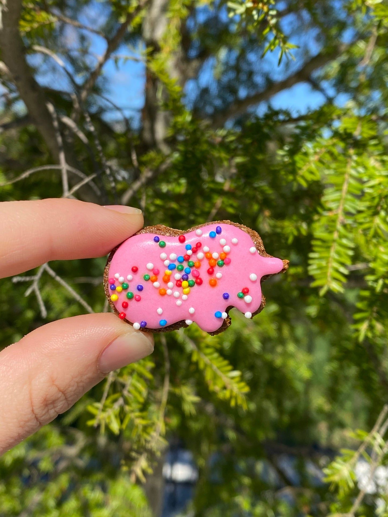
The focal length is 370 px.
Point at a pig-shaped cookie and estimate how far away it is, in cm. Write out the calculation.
Location: (189, 276)
Opposite edges: (105, 287), (287, 264)
Apparent size = √((287 - 105)² + (287 - 264)²) = 183 px
True size ≈ 4.4 cm
Depth = focal length · true size / apparent size = 370 · 4.4 / 183 = 8.9 cm
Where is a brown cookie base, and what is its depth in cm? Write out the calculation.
Location: (176, 233)
Opposite edges: (103, 281), (288, 260)
Apparent size = √((288 - 103)² + (281 - 260)²) = 186 px
True size ≈ 4.6 cm
Depth = focal length · true size / apparent size = 370 · 4.6 / 186 = 9.2 cm
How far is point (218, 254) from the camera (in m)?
0.09
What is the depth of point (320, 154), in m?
0.10
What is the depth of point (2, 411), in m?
0.08
